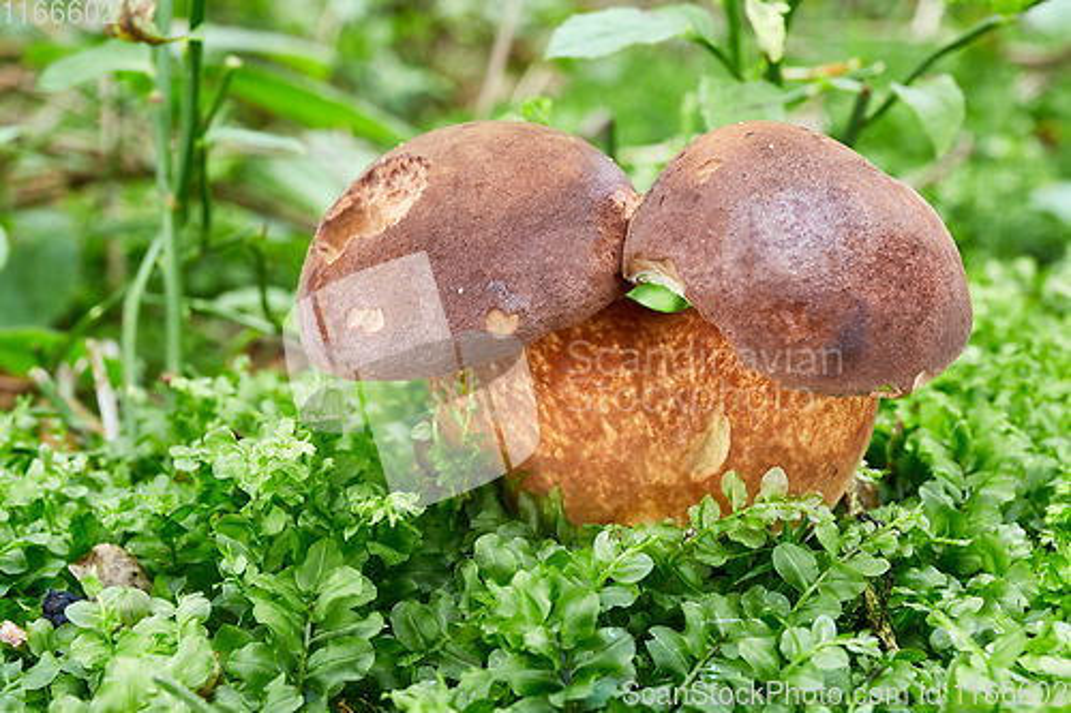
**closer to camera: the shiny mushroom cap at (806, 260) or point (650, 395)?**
the shiny mushroom cap at (806, 260)

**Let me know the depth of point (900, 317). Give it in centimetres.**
17.9 centimetres

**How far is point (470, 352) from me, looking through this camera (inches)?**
7.5 inches

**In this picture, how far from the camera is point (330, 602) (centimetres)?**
18.8 centimetres

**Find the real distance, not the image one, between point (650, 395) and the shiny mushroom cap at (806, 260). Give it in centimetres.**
4.6 centimetres

